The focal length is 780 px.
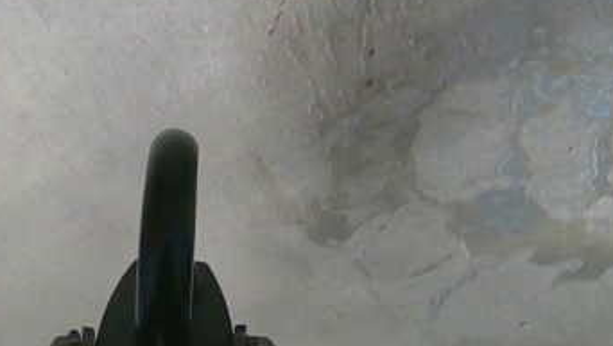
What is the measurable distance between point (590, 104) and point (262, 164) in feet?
0.262

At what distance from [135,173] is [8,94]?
42 millimetres

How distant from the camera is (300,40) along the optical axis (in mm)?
179

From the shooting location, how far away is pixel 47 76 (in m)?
0.195

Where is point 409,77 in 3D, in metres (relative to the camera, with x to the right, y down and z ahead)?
(0.022, -0.021, 0.184)

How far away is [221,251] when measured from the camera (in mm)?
245

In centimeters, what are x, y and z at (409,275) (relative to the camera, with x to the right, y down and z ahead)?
(3.0, 3.1, 24.1)

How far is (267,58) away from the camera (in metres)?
0.184

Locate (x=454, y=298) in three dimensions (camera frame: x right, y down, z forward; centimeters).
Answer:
(4.4, 3.9, 24.8)

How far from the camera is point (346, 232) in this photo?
0.753 ft

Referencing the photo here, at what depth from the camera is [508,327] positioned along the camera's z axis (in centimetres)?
25.5

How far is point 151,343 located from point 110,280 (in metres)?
0.156

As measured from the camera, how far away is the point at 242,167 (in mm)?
214

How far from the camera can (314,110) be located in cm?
19.4

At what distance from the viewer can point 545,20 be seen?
16.9 cm
